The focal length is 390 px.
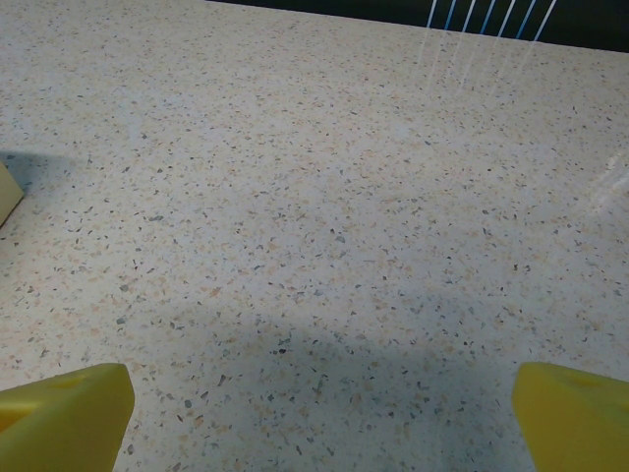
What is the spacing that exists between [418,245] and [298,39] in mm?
240

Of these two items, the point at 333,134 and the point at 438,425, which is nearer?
the point at 438,425

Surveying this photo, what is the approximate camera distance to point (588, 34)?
0.385 metres

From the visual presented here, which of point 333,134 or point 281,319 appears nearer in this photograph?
point 281,319

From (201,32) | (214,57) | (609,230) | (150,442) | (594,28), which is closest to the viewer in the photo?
(150,442)

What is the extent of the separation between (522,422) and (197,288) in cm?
14.5

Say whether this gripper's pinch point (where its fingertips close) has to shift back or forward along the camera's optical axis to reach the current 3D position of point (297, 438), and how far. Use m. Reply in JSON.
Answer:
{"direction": "forward", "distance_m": 0.056}

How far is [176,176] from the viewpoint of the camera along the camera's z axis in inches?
9.12

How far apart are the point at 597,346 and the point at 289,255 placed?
15.4 centimetres

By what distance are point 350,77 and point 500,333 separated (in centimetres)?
22.9

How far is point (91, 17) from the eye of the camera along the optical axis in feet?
1.151

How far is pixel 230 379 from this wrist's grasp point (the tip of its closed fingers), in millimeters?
81

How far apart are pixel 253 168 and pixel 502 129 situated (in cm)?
18.5

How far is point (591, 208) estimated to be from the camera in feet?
0.774

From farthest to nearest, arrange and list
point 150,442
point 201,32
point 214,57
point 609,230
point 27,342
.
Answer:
point 201,32
point 214,57
point 609,230
point 27,342
point 150,442

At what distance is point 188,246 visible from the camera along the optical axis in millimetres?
201

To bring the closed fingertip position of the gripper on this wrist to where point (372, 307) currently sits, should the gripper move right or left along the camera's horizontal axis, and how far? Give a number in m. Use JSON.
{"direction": "right", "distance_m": 0.026}

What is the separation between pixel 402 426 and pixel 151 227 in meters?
0.157

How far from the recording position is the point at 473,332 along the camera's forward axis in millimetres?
180

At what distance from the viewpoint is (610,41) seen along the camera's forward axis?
386 mm

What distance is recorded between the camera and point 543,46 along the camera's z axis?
14.52 inches

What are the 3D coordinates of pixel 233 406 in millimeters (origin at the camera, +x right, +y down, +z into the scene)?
(-33, 67, 155)

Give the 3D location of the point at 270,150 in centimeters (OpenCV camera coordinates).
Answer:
(-2.9, -5.8, 25.1)

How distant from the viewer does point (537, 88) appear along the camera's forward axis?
0.319m

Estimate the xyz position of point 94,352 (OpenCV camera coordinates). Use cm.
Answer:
(-9.5, 4.8, 16.4)

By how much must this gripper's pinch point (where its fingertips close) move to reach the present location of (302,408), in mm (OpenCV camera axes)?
(-7, 34, 63)
